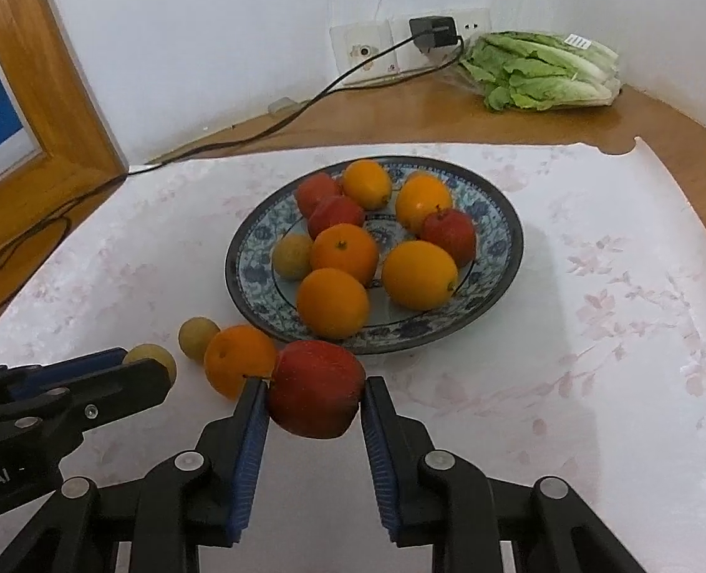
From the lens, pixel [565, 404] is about 14.5 cm away.
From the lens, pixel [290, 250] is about 21.1 cm away.
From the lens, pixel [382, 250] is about 23.0 cm away.
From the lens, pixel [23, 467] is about 5.7 cm away.
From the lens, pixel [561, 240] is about 21.3 cm away.
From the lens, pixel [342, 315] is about 16.9 cm away.
